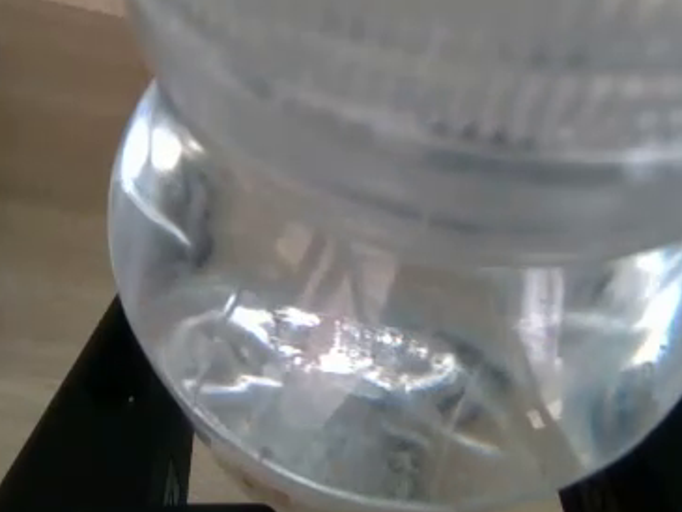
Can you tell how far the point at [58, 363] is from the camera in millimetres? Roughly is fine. 414 millimeters.
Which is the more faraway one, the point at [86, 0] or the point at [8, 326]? The point at [86, 0].
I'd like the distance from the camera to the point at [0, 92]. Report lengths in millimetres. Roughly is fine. 489 millimeters.
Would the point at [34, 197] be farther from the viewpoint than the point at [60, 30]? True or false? False.
